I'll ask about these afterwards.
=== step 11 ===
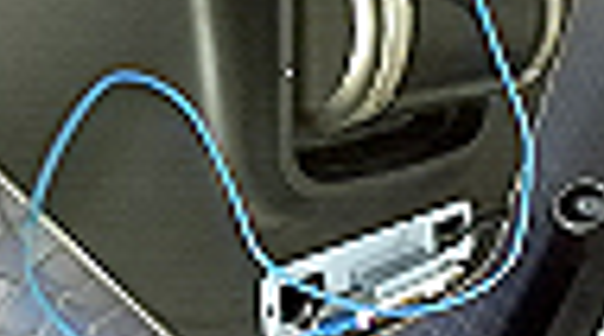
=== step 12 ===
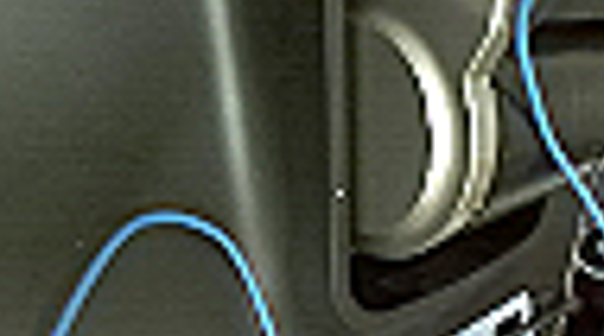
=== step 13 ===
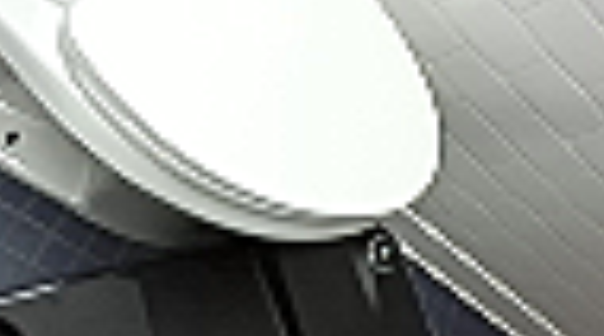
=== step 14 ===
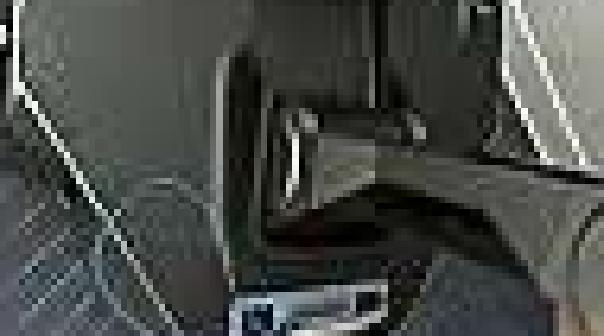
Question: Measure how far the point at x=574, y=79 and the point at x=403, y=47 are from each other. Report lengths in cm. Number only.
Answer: 59.7

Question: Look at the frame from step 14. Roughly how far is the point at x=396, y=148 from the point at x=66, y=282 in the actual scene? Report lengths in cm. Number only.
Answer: 60.7

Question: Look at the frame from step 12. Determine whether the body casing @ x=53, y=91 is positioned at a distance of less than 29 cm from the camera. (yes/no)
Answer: Yes

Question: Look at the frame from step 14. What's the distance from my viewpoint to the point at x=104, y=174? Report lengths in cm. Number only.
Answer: 55.7

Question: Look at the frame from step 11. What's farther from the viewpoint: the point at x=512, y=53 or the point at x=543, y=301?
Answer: point at x=543, y=301

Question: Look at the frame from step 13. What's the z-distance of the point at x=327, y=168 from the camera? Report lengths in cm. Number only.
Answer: 61.3

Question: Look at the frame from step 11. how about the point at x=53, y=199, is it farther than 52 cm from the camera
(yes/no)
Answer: No

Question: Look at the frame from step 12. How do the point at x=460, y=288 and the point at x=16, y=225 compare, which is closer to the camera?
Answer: point at x=16, y=225

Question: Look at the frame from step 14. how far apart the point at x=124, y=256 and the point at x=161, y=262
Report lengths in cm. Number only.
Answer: 3.9

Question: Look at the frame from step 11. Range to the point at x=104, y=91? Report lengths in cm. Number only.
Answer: 29.5

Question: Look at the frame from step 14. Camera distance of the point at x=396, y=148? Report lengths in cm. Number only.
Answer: 47.2

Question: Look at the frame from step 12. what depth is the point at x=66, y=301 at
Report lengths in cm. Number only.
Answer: 22.2

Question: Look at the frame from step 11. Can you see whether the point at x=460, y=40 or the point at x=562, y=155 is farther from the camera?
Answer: point at x=562, y=155

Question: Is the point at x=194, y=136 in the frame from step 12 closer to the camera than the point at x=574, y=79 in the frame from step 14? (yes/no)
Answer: Yes

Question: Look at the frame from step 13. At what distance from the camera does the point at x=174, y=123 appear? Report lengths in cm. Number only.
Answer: 52.1

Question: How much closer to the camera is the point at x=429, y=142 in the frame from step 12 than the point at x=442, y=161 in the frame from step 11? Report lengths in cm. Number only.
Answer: 19.6

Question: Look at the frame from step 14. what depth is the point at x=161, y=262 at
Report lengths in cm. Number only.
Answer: 59.1

